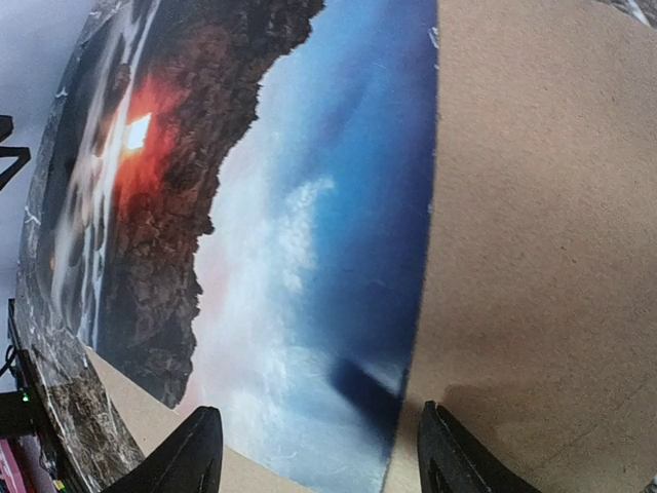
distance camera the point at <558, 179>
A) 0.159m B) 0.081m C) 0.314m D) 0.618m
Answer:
B
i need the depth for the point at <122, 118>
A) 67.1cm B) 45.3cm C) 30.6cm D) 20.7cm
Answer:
D
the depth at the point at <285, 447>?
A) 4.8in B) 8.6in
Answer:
A
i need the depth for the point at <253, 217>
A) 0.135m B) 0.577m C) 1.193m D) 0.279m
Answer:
A
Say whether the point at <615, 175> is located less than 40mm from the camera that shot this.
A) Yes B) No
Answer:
B
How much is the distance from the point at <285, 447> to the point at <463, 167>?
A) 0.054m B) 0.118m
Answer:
B
